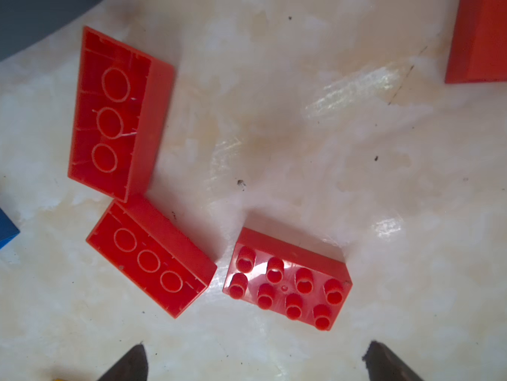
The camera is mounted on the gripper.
Could the gripper sweep through the whole right half of the photo and hit the small red lego at 135,236?
1) no
2) yes
Answer: 1
If you had to point to where the small red lego at 135,236 isn't, would you point left or right of centre?
1) left
2) right
Answer: 2
